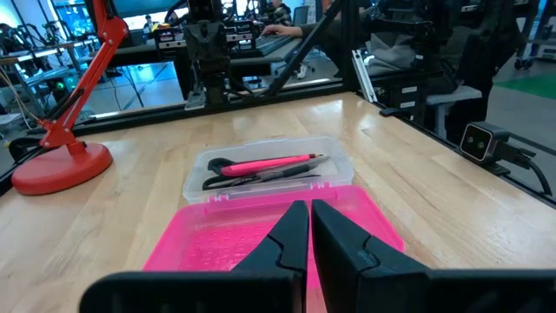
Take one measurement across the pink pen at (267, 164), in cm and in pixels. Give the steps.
Real span ≈ 15.5 cm
Opposite edges: (222, 172), (320, 155)
Span in pixels = √((320 - 222)² + (172 - 155)²) = 99 px
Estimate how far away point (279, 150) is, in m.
0.47
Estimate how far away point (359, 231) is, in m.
0.08
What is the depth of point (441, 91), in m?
0.87
